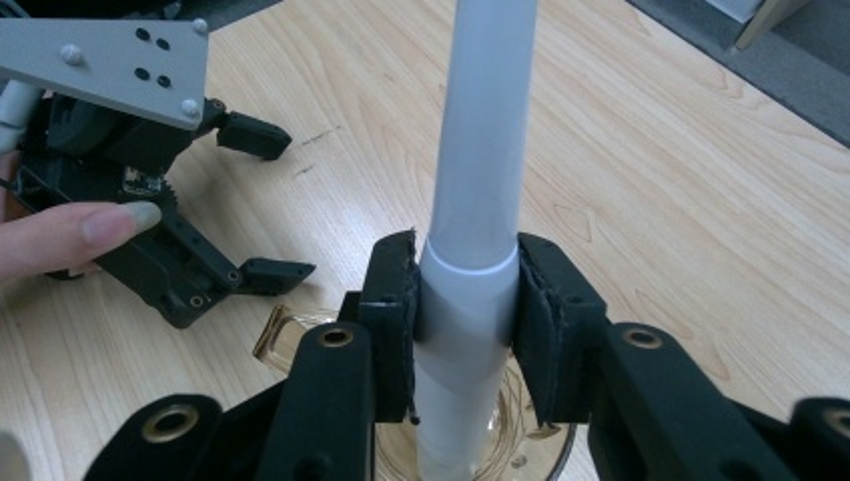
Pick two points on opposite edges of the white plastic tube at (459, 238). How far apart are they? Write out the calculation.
True size ≈ 1.7 cm
Opposite edges: (427, 236), (515, 243)
Size in the image = sqrt((515 - 427)^2 + (243 - 236)^2) = 88 px
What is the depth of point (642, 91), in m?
0.315
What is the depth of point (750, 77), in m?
1.127
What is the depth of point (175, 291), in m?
0.182
